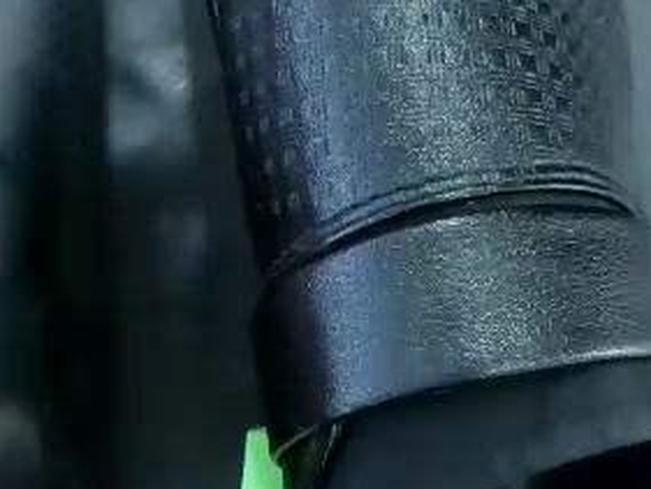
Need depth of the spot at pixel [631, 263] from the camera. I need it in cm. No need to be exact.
11 centimeters from the camera.
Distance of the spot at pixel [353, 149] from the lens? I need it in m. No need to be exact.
Roughly 0.11 meters from the viewpoint.
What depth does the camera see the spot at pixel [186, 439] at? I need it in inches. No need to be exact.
Roughly 10 inches from the viewpoint.
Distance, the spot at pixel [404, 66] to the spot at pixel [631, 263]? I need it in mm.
Approximately 40 millimeters.
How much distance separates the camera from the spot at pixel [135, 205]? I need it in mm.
233 millimeters.
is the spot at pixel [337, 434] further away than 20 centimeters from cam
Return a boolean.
False
